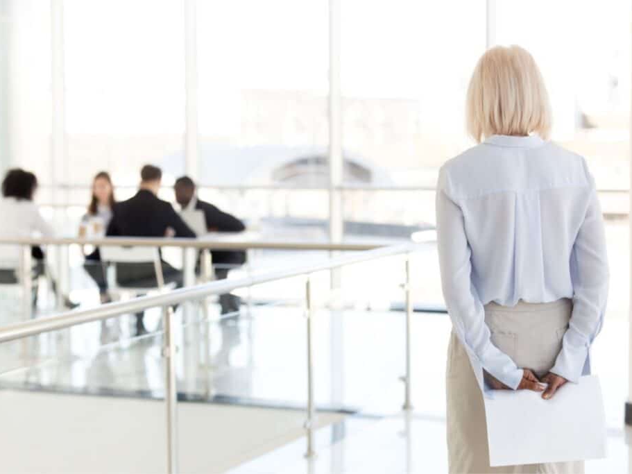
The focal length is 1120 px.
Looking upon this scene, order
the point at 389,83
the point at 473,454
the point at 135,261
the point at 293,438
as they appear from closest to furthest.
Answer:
the point at 473,454
the point at 293,438
the point at 135,261
the point at 389,83

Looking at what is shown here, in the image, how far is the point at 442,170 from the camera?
2.41 meters

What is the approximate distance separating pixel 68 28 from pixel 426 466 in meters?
7.58

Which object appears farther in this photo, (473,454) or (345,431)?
(345,431)

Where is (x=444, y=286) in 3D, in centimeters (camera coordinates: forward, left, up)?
(242, -28, -11)

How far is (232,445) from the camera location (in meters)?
4.33

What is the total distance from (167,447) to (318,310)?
1342 mm

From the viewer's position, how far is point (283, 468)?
4514 millimetres

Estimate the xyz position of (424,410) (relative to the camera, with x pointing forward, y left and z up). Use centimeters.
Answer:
(553, -54, -85)

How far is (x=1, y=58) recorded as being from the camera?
11101 mm

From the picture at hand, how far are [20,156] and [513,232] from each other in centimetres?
948

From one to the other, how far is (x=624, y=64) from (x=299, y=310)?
5.15m

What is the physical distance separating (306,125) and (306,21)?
2.98 ft

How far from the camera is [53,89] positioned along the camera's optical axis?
1100cm

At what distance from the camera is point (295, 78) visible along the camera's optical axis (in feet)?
32.7

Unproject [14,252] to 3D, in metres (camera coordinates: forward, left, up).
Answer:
(7.53, 2.01, -0.11)

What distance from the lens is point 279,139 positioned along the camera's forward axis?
400 inches

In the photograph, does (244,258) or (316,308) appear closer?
(316,308)

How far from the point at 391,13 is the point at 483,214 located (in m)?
7.39

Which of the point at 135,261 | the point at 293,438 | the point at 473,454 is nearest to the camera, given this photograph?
the point at 473,454

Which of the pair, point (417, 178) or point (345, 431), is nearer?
point (345, 431)

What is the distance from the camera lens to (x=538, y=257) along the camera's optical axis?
2.40 metres

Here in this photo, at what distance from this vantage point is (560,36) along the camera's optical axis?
8969 millimetres
